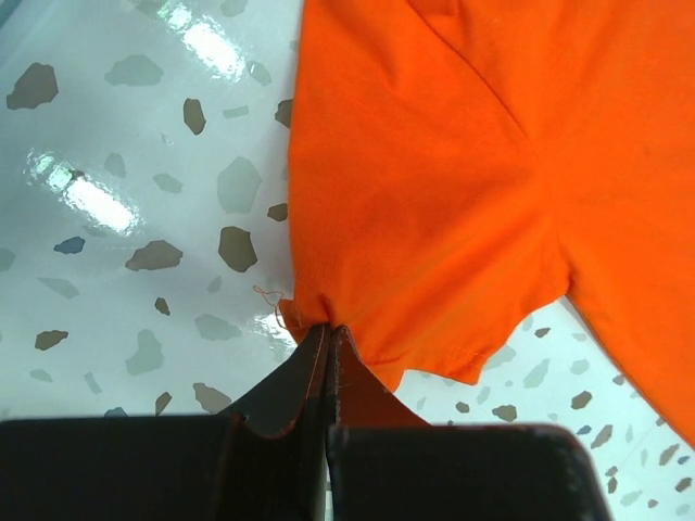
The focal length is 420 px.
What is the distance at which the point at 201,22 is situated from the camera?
0.539 ft

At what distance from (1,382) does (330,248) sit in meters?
0.147

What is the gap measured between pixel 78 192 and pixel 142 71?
0.054m

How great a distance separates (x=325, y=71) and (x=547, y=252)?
0.491ft

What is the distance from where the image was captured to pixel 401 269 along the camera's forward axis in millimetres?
195

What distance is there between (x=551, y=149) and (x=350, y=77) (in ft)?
0.369

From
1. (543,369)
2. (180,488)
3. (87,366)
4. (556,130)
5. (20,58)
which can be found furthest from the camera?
(543,369)

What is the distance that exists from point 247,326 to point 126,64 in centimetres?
11.7

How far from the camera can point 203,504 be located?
0.030 metres

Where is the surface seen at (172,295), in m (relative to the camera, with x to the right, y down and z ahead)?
(-0.080, 0.014, 0.184)

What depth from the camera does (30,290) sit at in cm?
16.8

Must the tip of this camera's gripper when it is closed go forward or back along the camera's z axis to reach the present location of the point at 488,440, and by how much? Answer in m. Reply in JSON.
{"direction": "back", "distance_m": 0.116}

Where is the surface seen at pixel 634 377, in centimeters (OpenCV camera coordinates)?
(18.5, 7.5, 27.6)

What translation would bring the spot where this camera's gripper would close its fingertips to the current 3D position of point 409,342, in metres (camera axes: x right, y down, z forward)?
(0.035, 0.014, 0.058)

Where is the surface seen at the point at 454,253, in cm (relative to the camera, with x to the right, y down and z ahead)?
(4.8, -0.5, 20.4)

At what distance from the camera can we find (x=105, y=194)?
0.552ft

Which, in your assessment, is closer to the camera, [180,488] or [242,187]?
[180,488]

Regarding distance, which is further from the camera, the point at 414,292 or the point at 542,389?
the point at 542,389

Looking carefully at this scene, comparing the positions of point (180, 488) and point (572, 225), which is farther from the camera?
point (572, 225)

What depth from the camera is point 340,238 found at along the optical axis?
0.627 ft

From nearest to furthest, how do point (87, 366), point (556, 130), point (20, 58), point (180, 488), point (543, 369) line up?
point (180, 488) < point (20, 58) < point (87, 366) < point (556, 130) < point (543, 369)

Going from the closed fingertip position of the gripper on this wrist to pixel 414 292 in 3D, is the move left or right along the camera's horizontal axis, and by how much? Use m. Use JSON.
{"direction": "right", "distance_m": 0.037}

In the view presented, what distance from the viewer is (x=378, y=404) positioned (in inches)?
3.14

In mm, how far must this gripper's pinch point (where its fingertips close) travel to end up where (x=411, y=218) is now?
76

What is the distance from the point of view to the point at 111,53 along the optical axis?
15.8 cm

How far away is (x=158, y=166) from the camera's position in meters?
0.171

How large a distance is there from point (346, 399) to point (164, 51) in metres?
0.154
